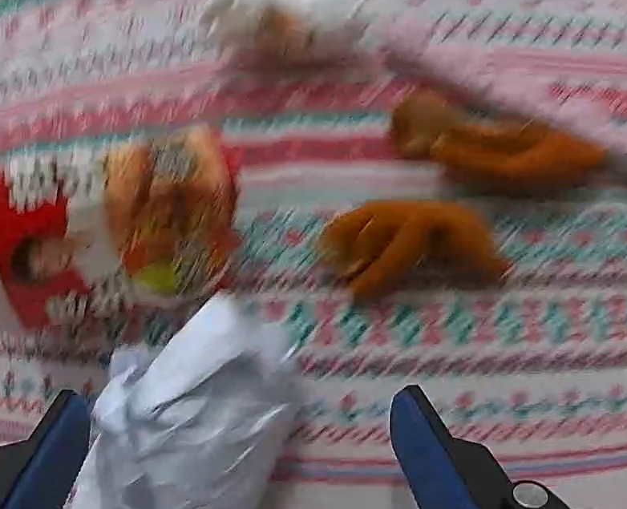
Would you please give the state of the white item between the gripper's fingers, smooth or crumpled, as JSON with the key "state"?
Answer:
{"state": "crumpled"}
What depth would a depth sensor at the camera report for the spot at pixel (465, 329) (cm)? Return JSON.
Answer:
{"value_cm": 15.7}
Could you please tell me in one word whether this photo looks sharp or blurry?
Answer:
Blurry
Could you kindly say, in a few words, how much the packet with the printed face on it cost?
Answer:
Sorry, the photo can't show that.
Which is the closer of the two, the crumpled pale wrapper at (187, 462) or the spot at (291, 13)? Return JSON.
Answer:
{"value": "crumpled pale wrapper"}
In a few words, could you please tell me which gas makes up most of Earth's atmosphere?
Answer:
Mostly nitrogen gas
